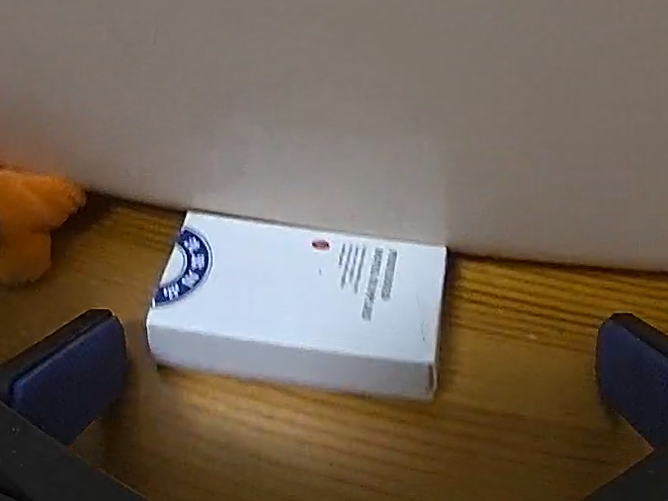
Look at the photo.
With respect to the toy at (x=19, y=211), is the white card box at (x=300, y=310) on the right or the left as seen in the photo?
right
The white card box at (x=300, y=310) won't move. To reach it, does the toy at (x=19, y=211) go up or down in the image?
down
